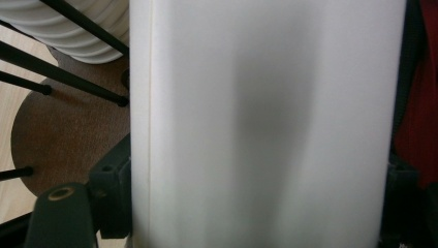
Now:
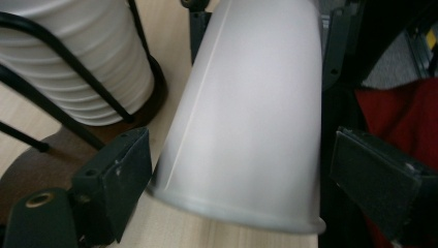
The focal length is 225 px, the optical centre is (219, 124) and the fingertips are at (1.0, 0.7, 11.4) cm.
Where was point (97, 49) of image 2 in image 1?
out of view
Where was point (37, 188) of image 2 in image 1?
[50, 132]
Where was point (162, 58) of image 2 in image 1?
out of view
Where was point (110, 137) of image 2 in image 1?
[113, 76]
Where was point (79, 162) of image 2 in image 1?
[85, 106]
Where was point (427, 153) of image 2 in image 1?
out of view
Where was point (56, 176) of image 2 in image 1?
[65, 120]
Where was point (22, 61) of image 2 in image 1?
out of view
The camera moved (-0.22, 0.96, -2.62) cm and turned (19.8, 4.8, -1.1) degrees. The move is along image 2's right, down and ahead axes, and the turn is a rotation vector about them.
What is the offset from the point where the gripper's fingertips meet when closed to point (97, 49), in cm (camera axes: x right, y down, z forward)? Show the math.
Match in image 1: out of view, so can't triangulate
Depth by eye ≈ 13.6 cm
Right of the camera = (x − centre x) × depth / focal length = (97 − 219) × 13.6 / 225 = -7.4 cm
Down from the camera = (y − centre y) × depth / focal length = (49 − 124) × 13.6 / 225 = -4.5 cm
Offset = (right, down, depth) − fingertips = (-7.4, -4.5, 13.6) − (1.0, 0.7, 11.4) = (-8.4, -5.2, 2.2) cm
Between the fingers? no
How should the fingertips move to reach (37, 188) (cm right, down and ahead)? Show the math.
Match in image 1: (50, 132)
Lens distortion: small
Without the rotation = (50, 132) rotated by (-19.8, -4.8, 1.1) degrees = (2, 214)
Disparity in x = 2 − 37 = -35 px
Pixels from centre = 2 − 219 = -217 px
Depth = (focal length × move right − pixels from centre × move ahead) / disparity = (225 × (-0.22) − (-217) × (-2.62)) / (-35) = (-49.5 − 568.54) / (-35) = -618.04 / (-35) = 17.7 cm
Right of the camera ≈ -14.5 cm
Down from the camera ≈ 5.1 cm
Offset = (right, down, depth) − fingertips = (-14.5, 5.1, 17.7) − (1.0, 0.7, 11.4) = (-15.5, 4.4, 6.3) cm
Between the fingers? no
